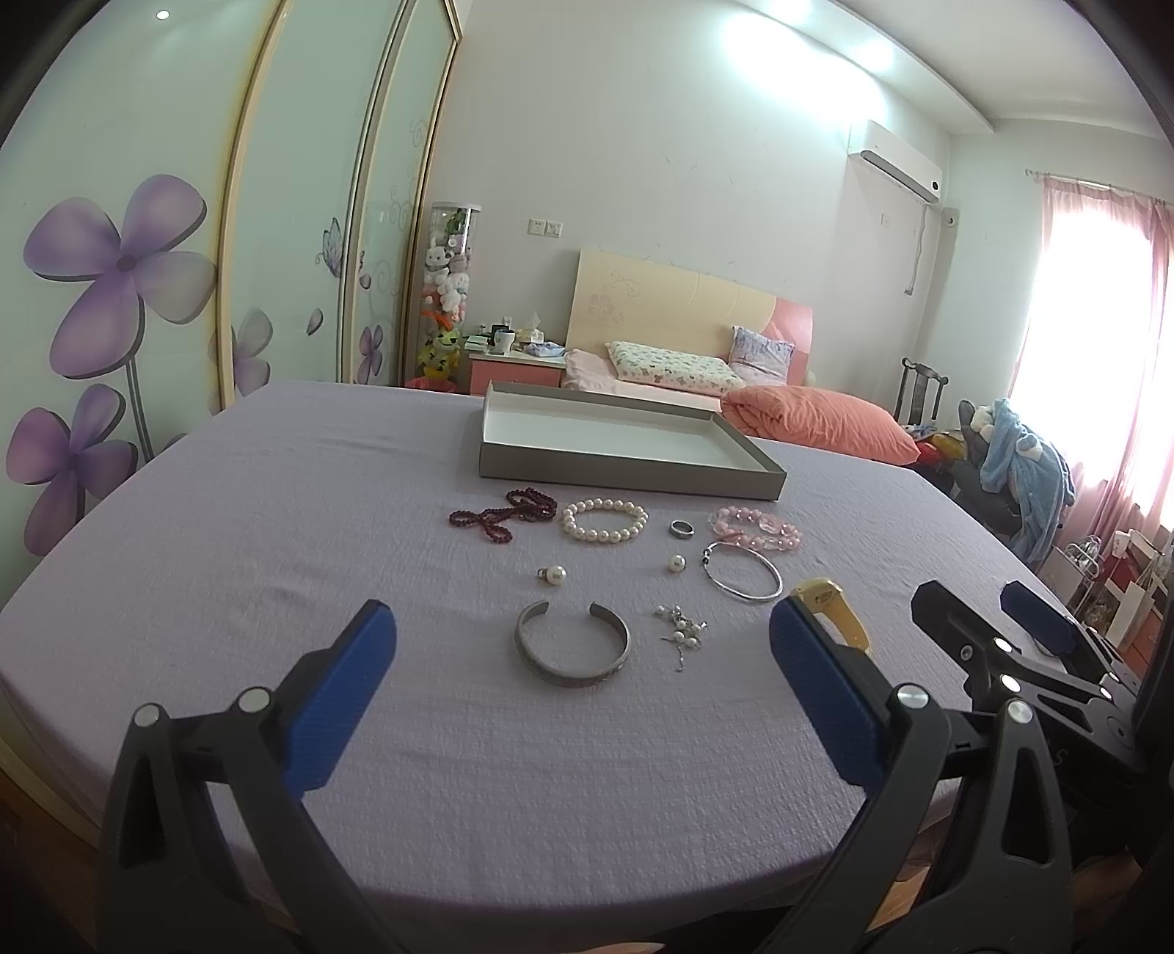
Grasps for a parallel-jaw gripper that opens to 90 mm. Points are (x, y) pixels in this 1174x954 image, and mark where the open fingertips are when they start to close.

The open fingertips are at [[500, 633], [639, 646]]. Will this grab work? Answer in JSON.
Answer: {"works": true}

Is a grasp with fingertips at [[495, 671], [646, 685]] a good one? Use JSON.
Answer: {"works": false, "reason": "slips"}

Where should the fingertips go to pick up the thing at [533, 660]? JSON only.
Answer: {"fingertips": [[497, 625], [645, 660]]}

